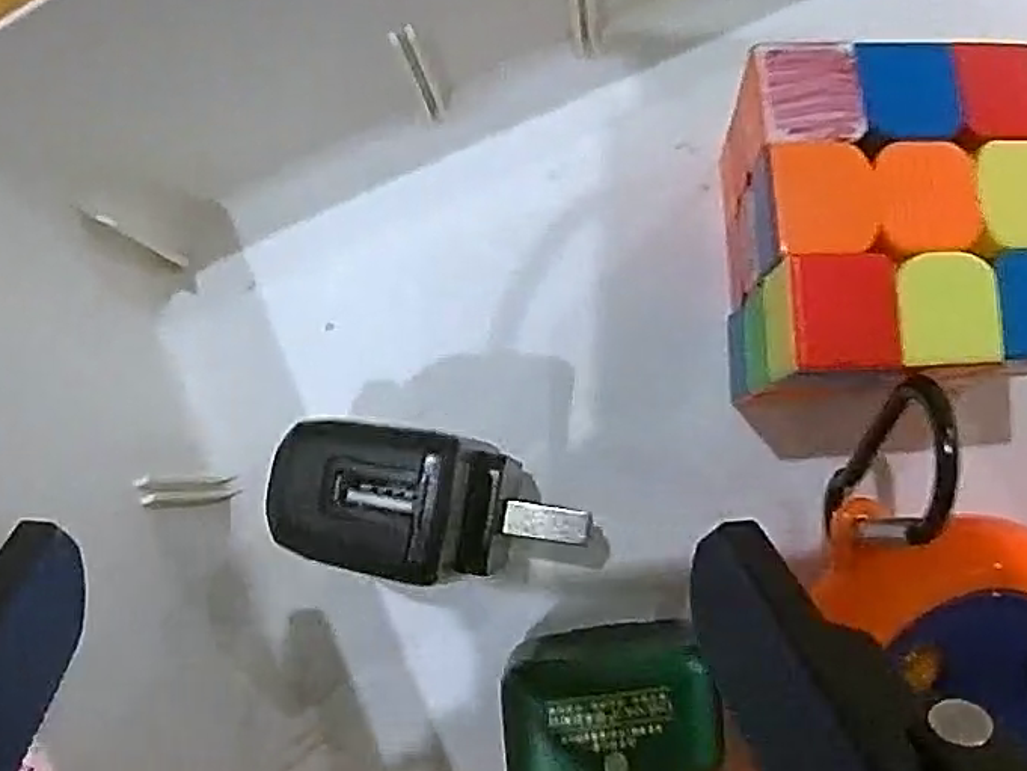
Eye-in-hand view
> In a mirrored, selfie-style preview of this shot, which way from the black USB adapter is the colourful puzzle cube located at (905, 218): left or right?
left
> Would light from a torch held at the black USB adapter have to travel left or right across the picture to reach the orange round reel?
right
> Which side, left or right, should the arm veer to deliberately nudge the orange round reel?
right
